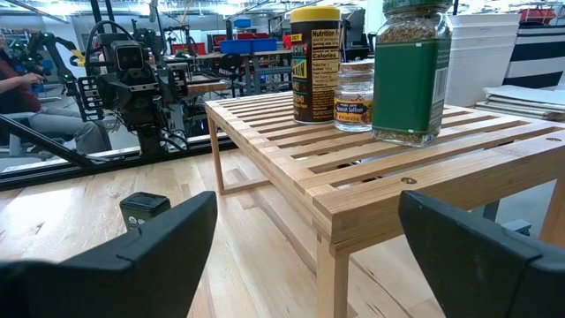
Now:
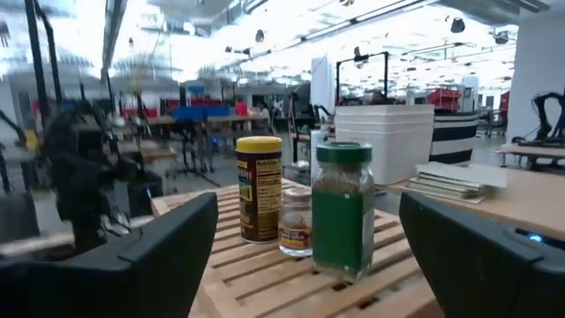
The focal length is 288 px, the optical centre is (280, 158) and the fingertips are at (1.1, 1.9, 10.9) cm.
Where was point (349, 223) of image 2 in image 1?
[419, 77]
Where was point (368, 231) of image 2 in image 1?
[439, 93]
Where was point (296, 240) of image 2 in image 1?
[353, 114]
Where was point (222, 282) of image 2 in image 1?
[277, 146]
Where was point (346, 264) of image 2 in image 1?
[411, 128]
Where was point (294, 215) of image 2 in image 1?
[352, 86]
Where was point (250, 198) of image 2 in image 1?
[304, 74]
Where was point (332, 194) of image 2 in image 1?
[400, 45]
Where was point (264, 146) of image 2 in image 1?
[321, 12]
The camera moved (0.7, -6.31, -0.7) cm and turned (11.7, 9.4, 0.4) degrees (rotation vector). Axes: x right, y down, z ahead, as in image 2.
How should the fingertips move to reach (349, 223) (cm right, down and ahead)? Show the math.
Match in image 1: (419, 77)
Lens distortion: small
Corrected for the turn = (419, 77) rotated by (-11.7, -9.4, -0.4) degrees = (361, 140)
Disparity in y = 140 - 223 = -83 px
Pixels from centre = 140 - 158 = -18 px
Depth = (focal length * move down - pixels from centre * move ahead) / disparity = (288 * (-6.31) - (-18) * (-0.7)) / (-83) = (-1817.28 - 12.6) / (-83) = -1829.88 / (-83) = 22.0 cm
Right of the camera = (x - centre x) * depth / focal length = (349 - 280) * 22.0 / 288 = 5.3 cm
Down from the camera = (y - centre y) * depth / focal length = (223 - 158) * 22.0 / 288 = 5.0 cm
Offset = (right, down, depth) - fingertips = (5.3, 5.0, 22.0) - (1.1, 1.9, 10.9) = (4.2, 3.1, 11.1) cm
Is that point where the fingertips would close? no
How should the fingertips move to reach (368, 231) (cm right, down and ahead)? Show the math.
Match in image 1: (439, 93)
Lens distortion: small
Corrected for the turn = (439, 93) rotated by (-11.7, -9.4, -0.4) degrees = (379, 155)
Disparity in y = 155 - 231 = -76 px
Pixels from centre = 155 - 158 = -3 px
Depth = (focal length * move down - pixels from centre * move ahead) / disparity = (288 * (-6.31) - (-3) * (-0.7)) / (-76) = (-1817.28 - 2.1) / (-76) = -1819.38 / (-76) = 23.9 cm
Right of the camera = (x - centre x) * depth / focal length = (368 - 280) * 23.9 / 288 = 7.3 cm
Down from the camera = (y - centre y) * depth / focal length = (231 - 158) * 23.9 / 288 = 6.1 cm
Offset = (right, down, depth) - fingertips = (7.3, 6.1, 23.9) - (1.1, 1.9, 10.9) = (6.2, 4.2, 13.0) cm
Is that point where the fingertips would close? no
